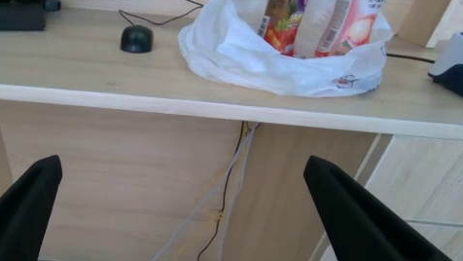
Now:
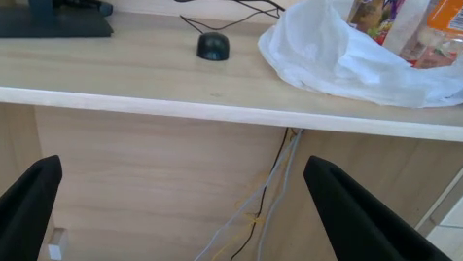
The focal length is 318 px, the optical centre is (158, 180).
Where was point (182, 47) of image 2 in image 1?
[112, 40]
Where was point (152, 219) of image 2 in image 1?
[117, 215]
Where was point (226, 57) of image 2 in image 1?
[148, 50]
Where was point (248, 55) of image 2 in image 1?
[173, 48]
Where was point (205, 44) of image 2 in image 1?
[129, 37]
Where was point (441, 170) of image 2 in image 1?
[350, 160]
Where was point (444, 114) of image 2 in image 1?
[339, 103]
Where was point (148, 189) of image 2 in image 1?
[110, 184]
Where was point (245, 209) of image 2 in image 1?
[207, 205]
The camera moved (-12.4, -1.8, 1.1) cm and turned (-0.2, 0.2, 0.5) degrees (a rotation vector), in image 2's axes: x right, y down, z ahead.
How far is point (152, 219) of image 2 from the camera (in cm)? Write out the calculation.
Match in image 1: (117, 215)
Lens distortion: small
With the camera's turn undone = (117, 215) rotated by (0.2, -0.2, -0.5) degrees = (116, 214)
Disparity in x = 116 - 152 = -36 px
Pixels from centre = 116 - 158 = -42 px
Depth = (focal length · move right - pixels from centre · move ahead) / disparity = (318 · (-12.4) - (-42) · 1.1) / (-36) = (-3943.2 - (-46.2)) / (-36) = -3897 / (-36) = 108.2 cm
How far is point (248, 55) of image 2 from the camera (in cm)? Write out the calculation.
Match in image 1: (173, 48)
Lens distortion: small
With the camera's turn undone = (173, 48) rotated by (0.2, -0.2, -0.5) degrees = (171, 47)
Disparity in x = 171 - 248 = -77 px
Pixels from centre = 171 - 158 = 13 px
Depth = (focal length · move right - pixels from centre · move ahead) / disparity = (318 · (-12.4) - 13 · 1.1) / (-77) = (-3943.2 - 14.3) / (-77) = -3957.5 / (-77) = 51.4 cm
